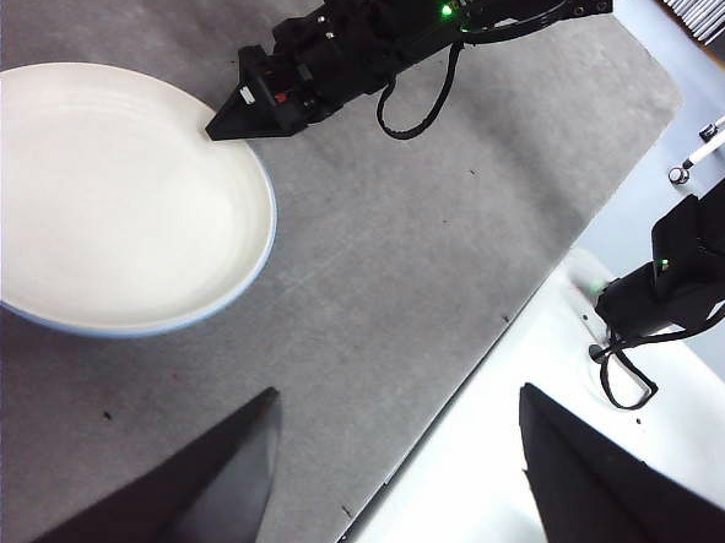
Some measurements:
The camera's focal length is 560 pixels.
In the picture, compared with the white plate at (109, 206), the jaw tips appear lower.
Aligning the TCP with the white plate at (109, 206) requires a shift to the left.
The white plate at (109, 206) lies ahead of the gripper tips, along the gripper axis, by 24.0 cm.
